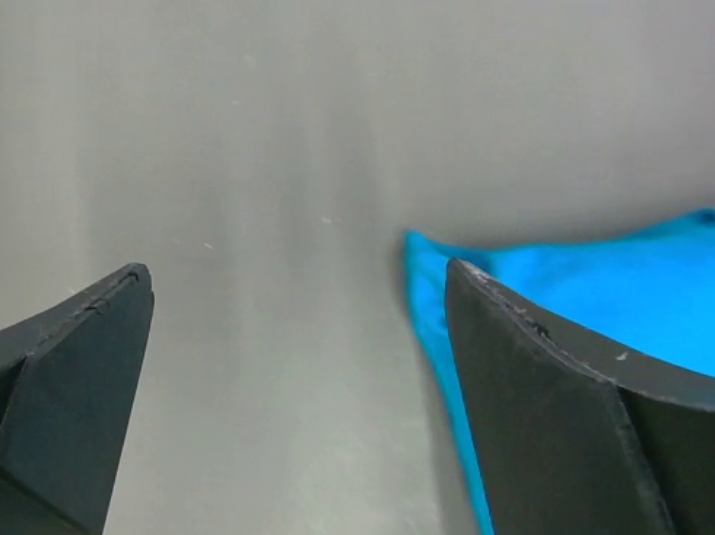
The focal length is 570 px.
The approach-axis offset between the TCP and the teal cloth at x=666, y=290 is 1.8 inches.
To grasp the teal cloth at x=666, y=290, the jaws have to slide right.
